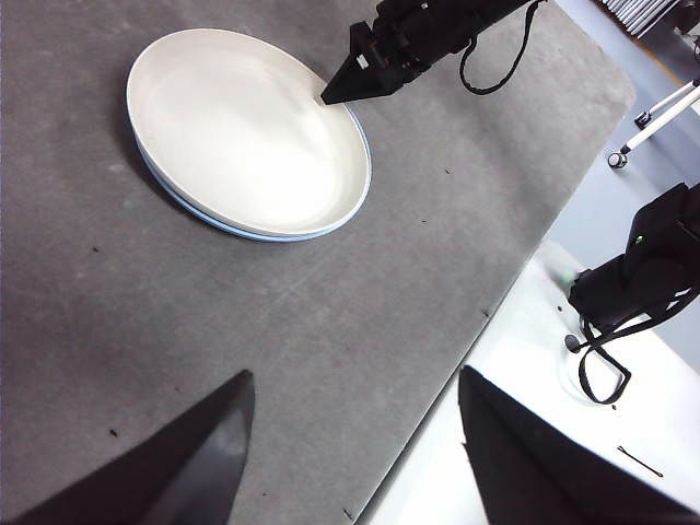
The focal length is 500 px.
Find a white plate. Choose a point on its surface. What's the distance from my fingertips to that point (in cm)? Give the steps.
Where the fingertips would meet: pixel (362, 382), depth ≈ 12.3 cm
White plate: pixel (234, 126), depth ≈ 43.3 cm
Ahead = object depth − fingertip depth = 43.3 − 12.3 = 31.0 cm
Right of the fingertips ≈ -10.9 cm
Down from the fingertips ≈ -14.9 cm
Straight-line distance = √(ahead² + right² + down²) = √(31.0² + (-10.9)² + (-14.9)²) = 36.1 cm
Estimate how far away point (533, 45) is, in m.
0.748
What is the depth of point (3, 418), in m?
0.276
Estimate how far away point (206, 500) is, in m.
0.092
